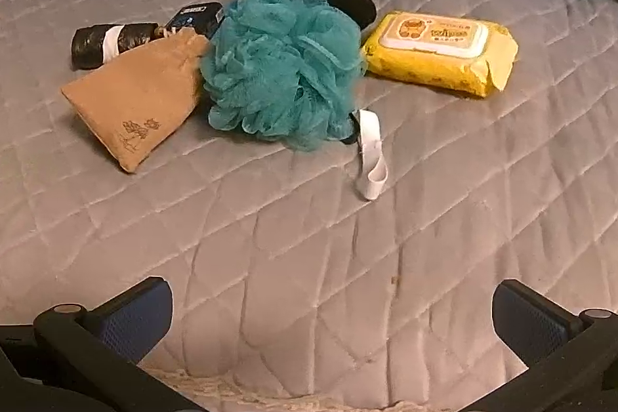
[request] The arm must reach the tan cloth pouch, starting from the yellow wipes pack; which direction across the image is that, right or left?
[reply] Left.
[request] If a sideways scanning beam hits the yellow wipes pack after the tan cloth pouch, is it travelling toward the right or left?
[reply] Right.
